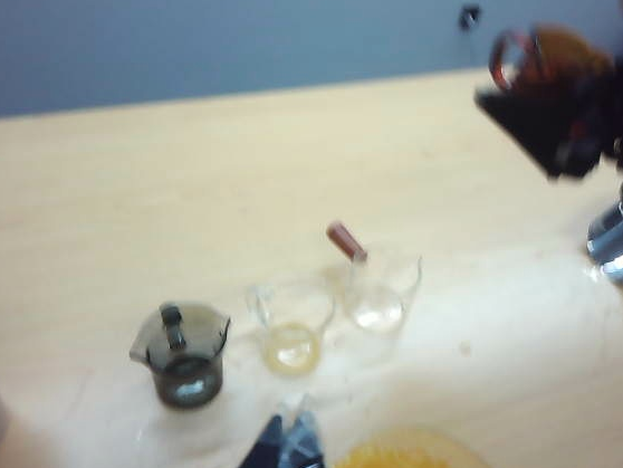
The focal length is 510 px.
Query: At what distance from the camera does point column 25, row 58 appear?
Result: Approx. 161.3 cm
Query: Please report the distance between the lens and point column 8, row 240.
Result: Approx. 48.5 cm
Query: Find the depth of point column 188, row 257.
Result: Approx. 48.8 cm
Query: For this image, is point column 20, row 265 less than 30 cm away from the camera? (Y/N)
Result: N
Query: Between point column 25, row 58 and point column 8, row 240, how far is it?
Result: Approx. 139.1 cm
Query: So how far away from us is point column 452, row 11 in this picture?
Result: Approx. 206.6 cm
